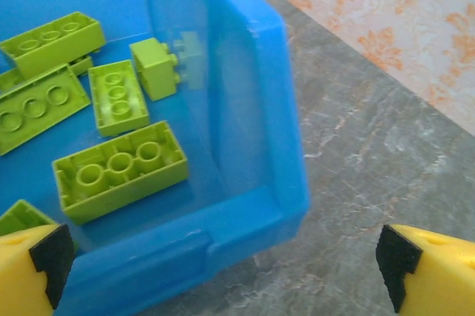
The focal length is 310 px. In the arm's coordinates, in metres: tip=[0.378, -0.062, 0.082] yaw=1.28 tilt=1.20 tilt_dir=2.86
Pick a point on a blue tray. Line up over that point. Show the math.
Blue tray: pixel (210, 237)
Where the gripper would land: (225, 250)
Offset right in the image ≈ -0.005 m
Offset up in the image ≈ 0.004 m
Image right, in the arm's axes = (cos(yaw), sin(yaw)) = (cos(1.28), sin(1.28)) = (0.287, 0.958)
Image up, in the arm's axes = (-sin(yaw), cos(yaw)) = (-0.958, 0.287)
Move = offset right * image right + offset up * image up = -0.005 * (0.287, 0.958) + 0.004 * (-0.958, 0.287) = (-0.005, -0.004) m
Target = tip + move = (0.378, -0.062) + (-0.005, -0.004) = (0.373, -0.066) m
Length of the move = sqrt((-0.005)^2 + (-0.004)^2) = 0.006 m
Lined up to begin with (within 0.02 m)? 0.006 < 0.02, so yes
